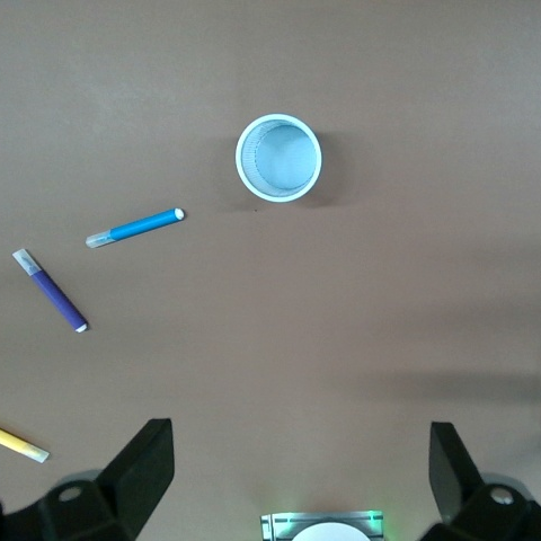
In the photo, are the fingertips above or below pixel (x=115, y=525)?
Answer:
above
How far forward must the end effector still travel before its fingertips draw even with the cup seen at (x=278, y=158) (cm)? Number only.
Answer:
40.6
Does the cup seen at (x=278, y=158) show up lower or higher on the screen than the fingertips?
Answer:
higher
